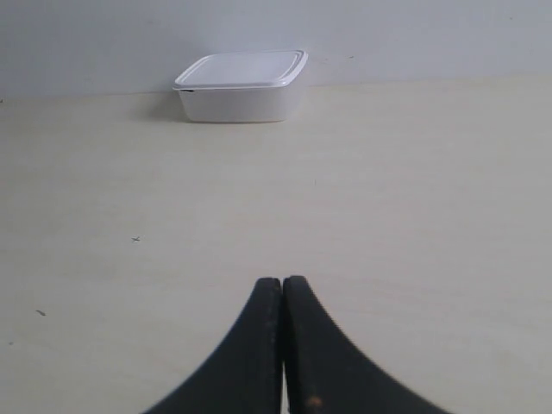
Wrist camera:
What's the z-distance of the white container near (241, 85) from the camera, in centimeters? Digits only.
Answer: 59.5
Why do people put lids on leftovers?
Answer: Lids help keep leftovers fresh and stop them from drying out or spilling.
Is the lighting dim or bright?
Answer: Dim
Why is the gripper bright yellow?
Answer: The gripper is not yellow; it looks black.
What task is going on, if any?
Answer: Unclear
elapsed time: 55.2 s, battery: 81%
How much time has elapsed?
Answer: 55.2 seconds
